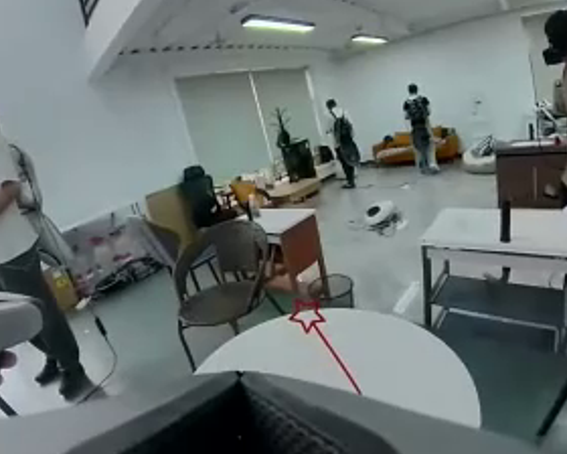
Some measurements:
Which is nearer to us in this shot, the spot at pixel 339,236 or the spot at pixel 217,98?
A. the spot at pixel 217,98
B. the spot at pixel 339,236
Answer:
B.
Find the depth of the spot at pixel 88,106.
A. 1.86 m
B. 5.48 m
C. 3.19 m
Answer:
C.
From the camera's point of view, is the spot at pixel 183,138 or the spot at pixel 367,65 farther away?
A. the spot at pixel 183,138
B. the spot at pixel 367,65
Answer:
B.
